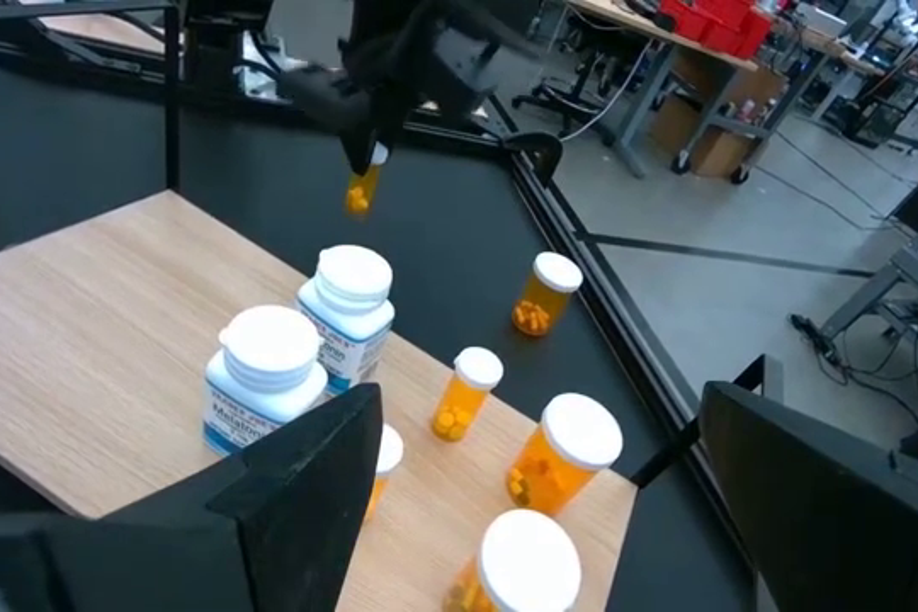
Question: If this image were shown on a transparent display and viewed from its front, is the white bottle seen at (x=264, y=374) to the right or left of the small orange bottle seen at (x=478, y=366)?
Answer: Left

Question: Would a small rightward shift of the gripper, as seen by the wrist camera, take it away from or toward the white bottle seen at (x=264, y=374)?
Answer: Away from

